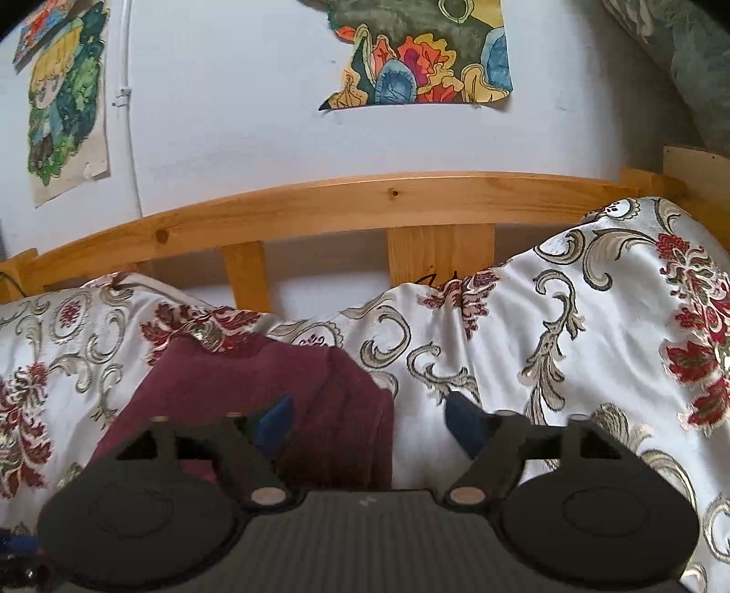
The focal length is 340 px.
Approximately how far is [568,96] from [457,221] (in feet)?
0.84

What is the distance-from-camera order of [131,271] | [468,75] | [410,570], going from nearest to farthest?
[410,570]
[468,75]
[131,271]

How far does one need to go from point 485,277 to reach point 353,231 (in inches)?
6.20

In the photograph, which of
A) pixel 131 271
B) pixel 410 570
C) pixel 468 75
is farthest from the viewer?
pixel 131 271

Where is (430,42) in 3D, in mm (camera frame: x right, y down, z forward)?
(75, -336, 309)

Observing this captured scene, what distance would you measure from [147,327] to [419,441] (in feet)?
1.12

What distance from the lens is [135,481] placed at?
0.05 meters

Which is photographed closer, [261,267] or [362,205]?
[362,205]

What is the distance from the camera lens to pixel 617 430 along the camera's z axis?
0.523ft

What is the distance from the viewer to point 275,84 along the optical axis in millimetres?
341

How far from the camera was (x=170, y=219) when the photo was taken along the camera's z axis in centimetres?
35.2

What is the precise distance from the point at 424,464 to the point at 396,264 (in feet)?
0.75

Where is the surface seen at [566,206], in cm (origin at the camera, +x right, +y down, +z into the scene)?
(22.3, -12.5, 32.2)

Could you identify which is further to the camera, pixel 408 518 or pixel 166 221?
pixel 166 221

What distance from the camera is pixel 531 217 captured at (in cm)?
33.2

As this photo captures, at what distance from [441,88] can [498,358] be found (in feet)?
1.06

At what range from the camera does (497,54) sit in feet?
1.01

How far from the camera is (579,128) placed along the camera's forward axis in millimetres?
338

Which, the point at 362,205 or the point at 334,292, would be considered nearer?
the point at 362,205

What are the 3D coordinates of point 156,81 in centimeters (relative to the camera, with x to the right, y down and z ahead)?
(-30.5, -33.8, 32.6)

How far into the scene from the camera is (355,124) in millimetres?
364

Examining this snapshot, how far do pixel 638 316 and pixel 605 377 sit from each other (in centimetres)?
5.4

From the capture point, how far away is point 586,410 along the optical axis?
181 mm
